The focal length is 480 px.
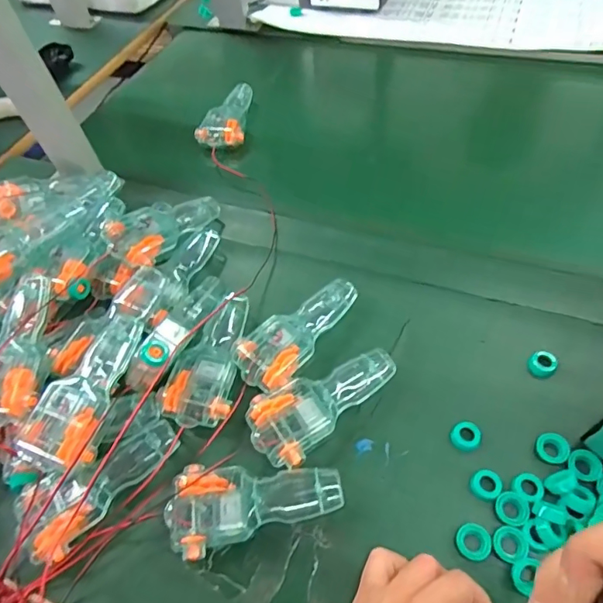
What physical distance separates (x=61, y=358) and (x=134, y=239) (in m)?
0.129

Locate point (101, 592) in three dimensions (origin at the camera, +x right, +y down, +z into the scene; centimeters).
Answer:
(-14.2, 20.6, 33.8)

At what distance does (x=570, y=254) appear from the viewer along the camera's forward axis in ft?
4.954

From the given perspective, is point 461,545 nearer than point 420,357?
Yes

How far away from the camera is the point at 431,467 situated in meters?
0.363

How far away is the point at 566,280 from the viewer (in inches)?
18.47

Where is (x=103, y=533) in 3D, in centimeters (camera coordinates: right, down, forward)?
(-14.2, 16.6, 34.1)

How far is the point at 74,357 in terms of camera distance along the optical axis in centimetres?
40.6

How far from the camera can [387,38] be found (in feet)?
2.499

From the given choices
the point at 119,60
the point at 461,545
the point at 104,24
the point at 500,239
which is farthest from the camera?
the point at 500,239

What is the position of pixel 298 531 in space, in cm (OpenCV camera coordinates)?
(-0.3, 16.6, 34.4)

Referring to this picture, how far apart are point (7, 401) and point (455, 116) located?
4.139 ft

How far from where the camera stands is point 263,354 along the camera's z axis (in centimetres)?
40.6

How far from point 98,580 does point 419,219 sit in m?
1.291

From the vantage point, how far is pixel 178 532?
0.336m

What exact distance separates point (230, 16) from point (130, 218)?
507 mm

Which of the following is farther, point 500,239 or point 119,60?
point 500,239

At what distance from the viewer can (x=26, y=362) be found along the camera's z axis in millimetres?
381

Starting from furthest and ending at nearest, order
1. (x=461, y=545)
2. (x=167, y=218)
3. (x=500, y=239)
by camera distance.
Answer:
(x=500, y=239) → (x=167, y=218) → (x=461, y=545)

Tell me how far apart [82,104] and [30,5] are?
39.9 cm

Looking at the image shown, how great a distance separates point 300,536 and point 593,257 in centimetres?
149.5

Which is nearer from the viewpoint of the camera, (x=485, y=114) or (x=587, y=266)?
(x=485, y=114)

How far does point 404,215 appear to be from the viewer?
1.450 meters
